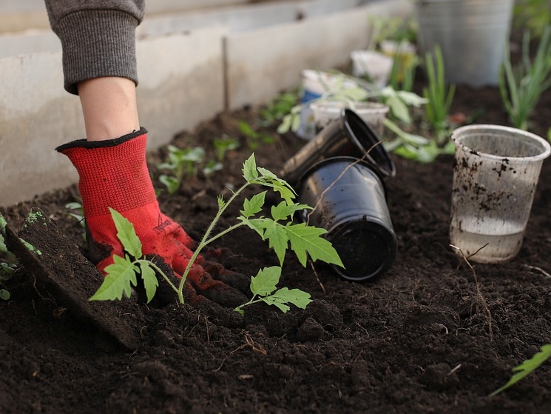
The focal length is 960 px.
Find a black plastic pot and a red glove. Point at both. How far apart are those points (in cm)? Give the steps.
Black plastic pot: pixel (350, 215), depth ≈ 77.0 cm
Red glove: pixel (140, 208), depth ≈ 73.8 cm
Gap in the image plane ≈ 16.5 cm
Depth gap = 77.0 - 73.8 = 3.2 cm
Distance = sqrt(gap in the image plane^2 + depth gap^2) = sqrt(16.5^2 + 3.2^2) = 16.8 cm
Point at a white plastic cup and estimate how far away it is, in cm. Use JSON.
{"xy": [494, 189], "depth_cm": 81.2}
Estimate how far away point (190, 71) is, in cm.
115.3
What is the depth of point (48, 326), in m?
0.669
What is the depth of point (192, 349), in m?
0.651
